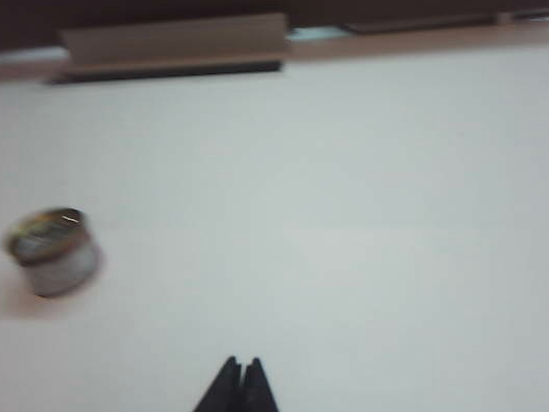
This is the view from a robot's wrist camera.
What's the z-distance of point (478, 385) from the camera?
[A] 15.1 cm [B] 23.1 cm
B
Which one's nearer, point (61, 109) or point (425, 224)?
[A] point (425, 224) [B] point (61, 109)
A
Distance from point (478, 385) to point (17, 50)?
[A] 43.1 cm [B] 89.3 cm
B
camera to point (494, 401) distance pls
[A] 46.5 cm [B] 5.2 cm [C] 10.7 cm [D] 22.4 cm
D
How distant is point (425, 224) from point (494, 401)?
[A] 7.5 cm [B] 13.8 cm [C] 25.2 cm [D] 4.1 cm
B
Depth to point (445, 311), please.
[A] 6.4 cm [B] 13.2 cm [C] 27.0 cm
C
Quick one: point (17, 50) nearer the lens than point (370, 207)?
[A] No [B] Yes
A
